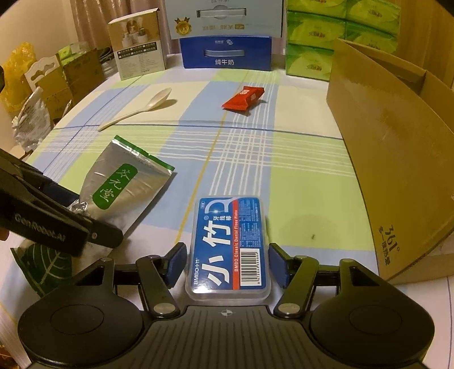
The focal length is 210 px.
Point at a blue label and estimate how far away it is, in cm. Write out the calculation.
Position in the image: (229, 255)
Edge pixels: (194, 245), (262, 241)
Size in the image = sqrt((262 - 194)^2 + (245 - 241)^2) = 68 px
Real size: about 4.3 cm
Distance from the camera = focal length * real size / size in the image = 210 * 4.3 / 68 = 13.3 cm
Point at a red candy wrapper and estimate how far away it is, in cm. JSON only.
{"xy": [241, 101], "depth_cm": 30.1}
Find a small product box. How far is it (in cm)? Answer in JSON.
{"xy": [205, 51], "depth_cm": 43.2}
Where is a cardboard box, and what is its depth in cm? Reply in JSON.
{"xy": [191, 18], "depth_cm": 36.1}
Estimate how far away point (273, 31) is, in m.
0.358
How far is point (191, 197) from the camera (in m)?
0.213
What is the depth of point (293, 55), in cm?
38.0
